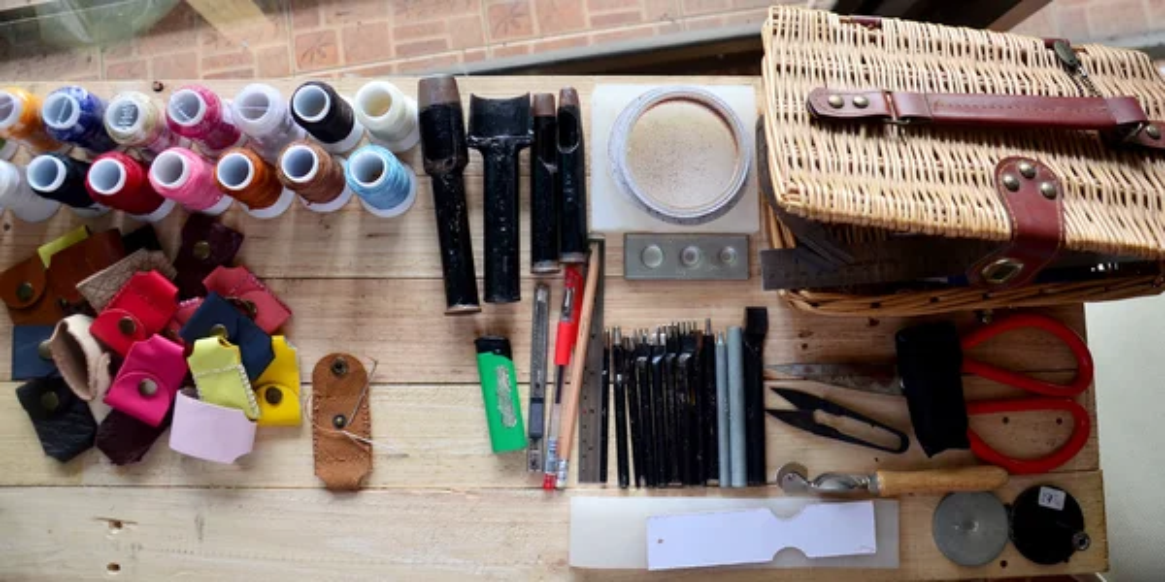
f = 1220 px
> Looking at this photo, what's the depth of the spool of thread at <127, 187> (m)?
0.811
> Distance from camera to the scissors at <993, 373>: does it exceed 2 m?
nope
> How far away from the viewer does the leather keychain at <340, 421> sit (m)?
0.841
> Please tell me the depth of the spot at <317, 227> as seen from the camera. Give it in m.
0.867
